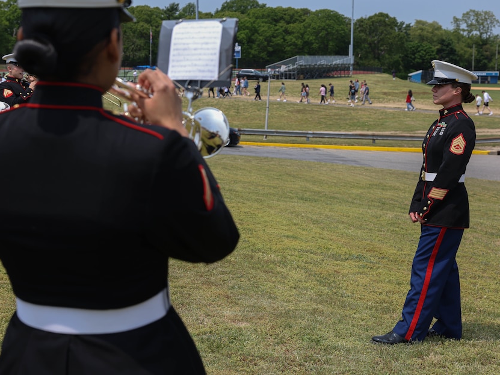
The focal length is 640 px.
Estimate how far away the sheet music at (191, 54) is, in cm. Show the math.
Edge pixels: (194, 20), (195, 80)
Real span ≈ 20.1 cm
Span in the image = √((195 - 194)² + (80 - 20)²) = 60 px
Depth = focal length · real span / span in the image = 640 · 20.1 / 60 = 214.4 cm
